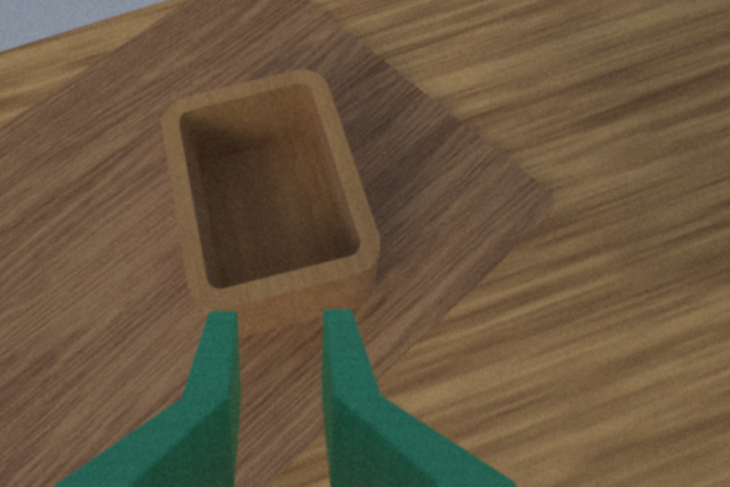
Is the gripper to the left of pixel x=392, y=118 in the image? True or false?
True.
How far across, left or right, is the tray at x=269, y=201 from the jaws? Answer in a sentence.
Centering the tool tip on the tray calls for a sideways translation of 4 mm to the left.
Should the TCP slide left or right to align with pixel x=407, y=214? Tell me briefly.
Pixel x=407, y=214 lies to the gripper's right.
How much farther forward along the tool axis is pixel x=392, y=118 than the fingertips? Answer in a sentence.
The axial distance from the jaws to pixel x=392, y=118 is 167 mm.
